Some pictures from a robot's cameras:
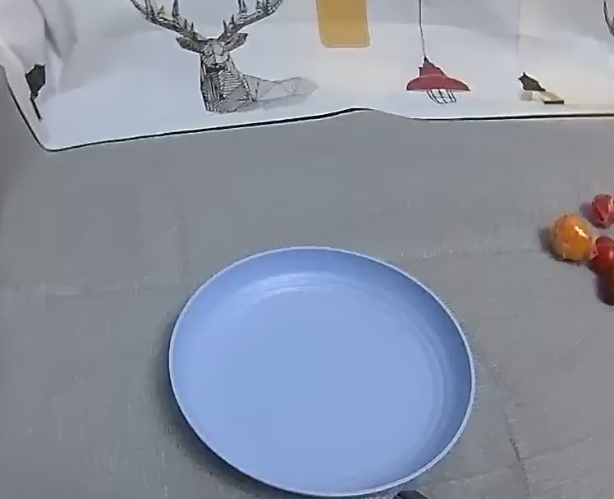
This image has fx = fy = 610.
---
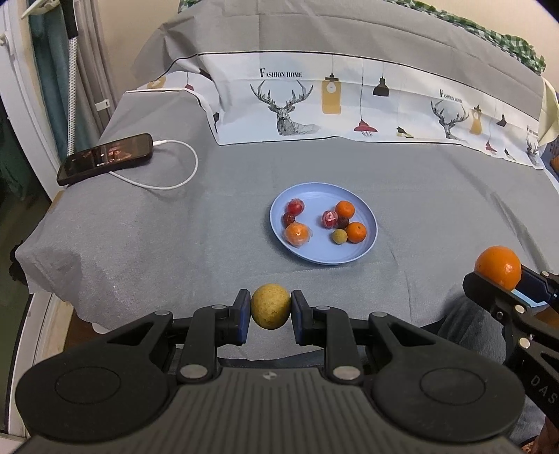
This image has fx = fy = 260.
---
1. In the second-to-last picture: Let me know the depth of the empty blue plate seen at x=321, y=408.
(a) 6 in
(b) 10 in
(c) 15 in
(c) 15 in
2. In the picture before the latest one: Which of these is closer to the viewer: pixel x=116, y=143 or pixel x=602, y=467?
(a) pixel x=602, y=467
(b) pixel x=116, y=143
(a) pixel x=602, y=467
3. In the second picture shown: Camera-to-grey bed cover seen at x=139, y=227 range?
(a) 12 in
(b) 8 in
(a) 12 in
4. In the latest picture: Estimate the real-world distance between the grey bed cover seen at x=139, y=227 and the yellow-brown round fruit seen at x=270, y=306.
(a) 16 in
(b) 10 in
(b) 10 in
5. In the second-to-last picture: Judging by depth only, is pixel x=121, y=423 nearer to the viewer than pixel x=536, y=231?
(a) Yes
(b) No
(a) Yes
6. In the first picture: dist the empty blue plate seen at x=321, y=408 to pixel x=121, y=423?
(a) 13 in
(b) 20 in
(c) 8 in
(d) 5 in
(d) 5 in
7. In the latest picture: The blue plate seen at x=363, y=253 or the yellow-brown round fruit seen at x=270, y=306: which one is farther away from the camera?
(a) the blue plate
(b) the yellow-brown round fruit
(a) the blue plate
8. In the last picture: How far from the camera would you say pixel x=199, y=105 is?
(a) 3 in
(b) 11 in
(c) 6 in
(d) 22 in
(d) 22 in
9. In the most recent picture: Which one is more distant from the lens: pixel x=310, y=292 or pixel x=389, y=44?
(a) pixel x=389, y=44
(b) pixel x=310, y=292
(a) pixel x=389, y=44
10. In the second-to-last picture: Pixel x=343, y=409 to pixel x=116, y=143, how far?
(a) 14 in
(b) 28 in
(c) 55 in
(a) 14 in
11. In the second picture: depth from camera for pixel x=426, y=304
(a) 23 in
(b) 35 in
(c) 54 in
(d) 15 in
(d) 15 in
